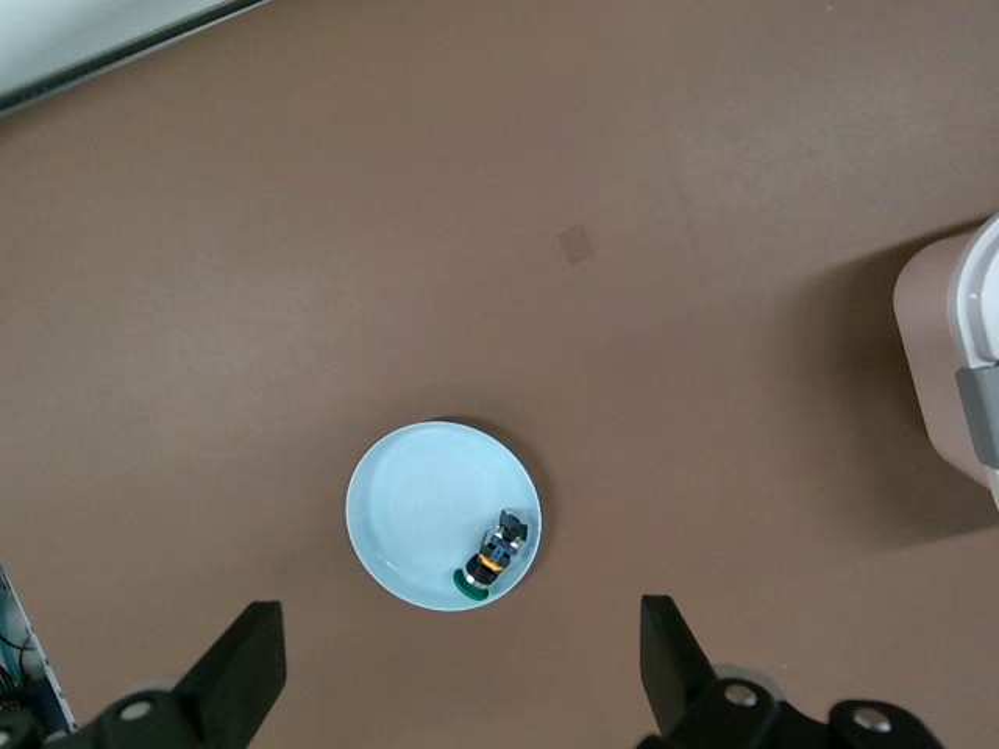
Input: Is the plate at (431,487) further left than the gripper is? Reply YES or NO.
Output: YES
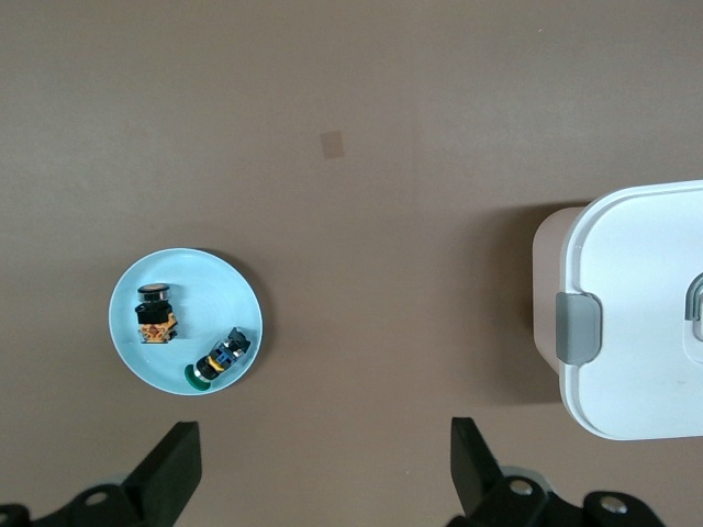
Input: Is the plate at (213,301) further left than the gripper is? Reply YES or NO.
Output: YES
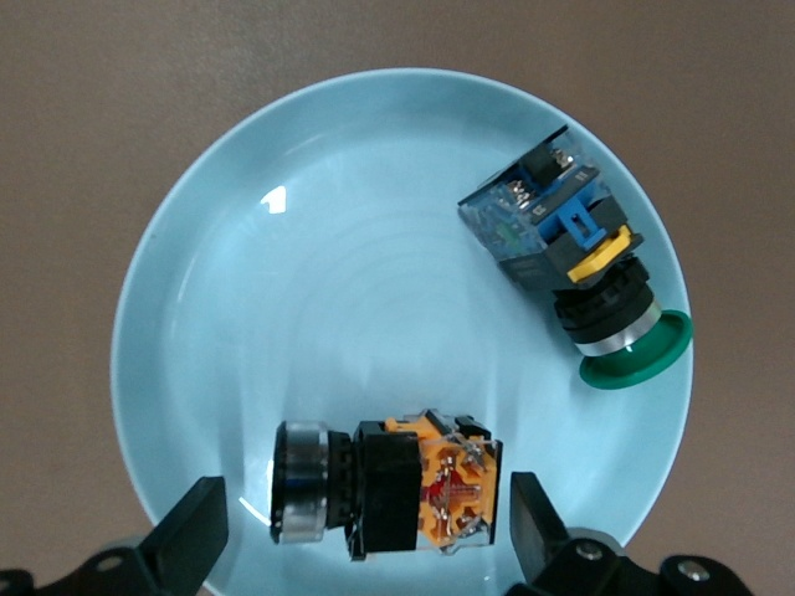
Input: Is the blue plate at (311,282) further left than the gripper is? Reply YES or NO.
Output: YES
